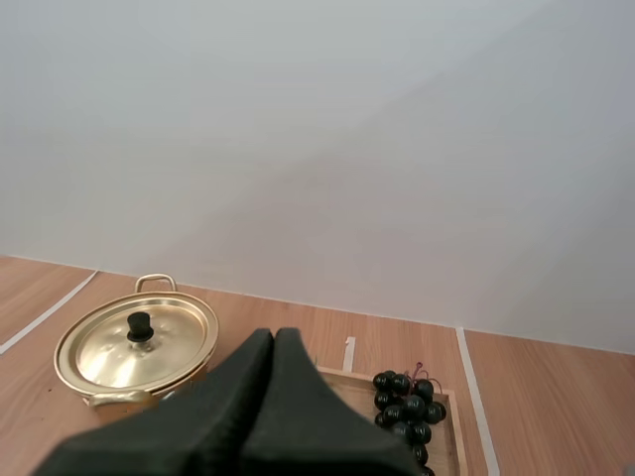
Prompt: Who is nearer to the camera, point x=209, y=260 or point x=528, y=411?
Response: point x=528, y=411

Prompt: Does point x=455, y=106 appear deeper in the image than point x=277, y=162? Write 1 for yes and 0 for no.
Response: 0

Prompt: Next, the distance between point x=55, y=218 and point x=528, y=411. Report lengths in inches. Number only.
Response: 29.8

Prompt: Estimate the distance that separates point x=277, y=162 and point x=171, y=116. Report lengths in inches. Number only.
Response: 6.1

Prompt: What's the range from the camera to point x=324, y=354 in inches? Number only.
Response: 20.9

